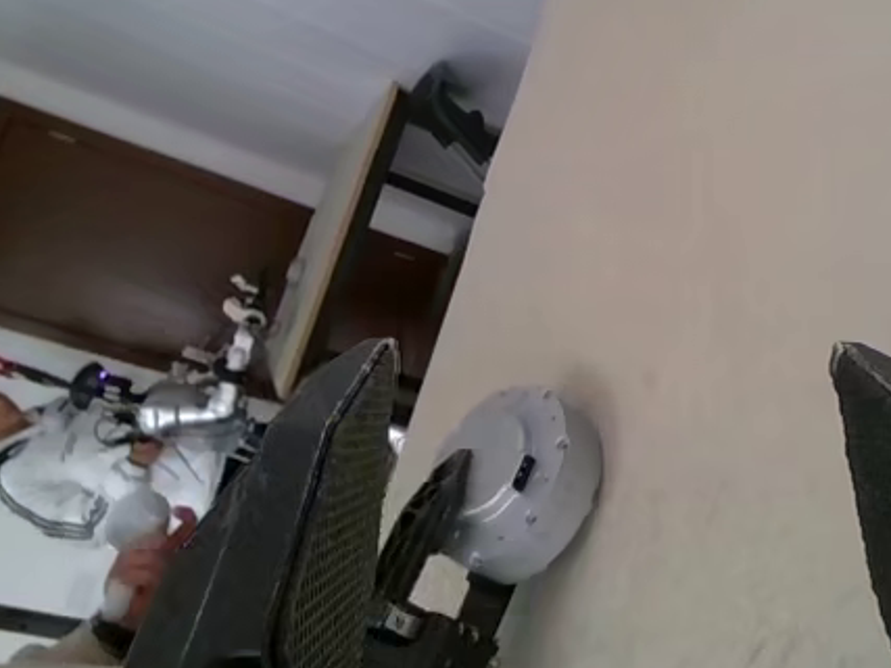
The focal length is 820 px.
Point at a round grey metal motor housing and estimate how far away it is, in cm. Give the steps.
Pixel: (537, 468)
Opposite edges: (453, 559), (570, 412)
Size in the image = sqrt((570 - 453)^2 + (559 - 412)^2) = 188 px
Real size: about 8.1 cm
Distance from the camera = focal length * real size / size in the image = 820 * 8.1 / 188 = 35.3 cm
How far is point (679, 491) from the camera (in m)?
0.31
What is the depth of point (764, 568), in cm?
25.4
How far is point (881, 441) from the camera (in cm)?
9.1
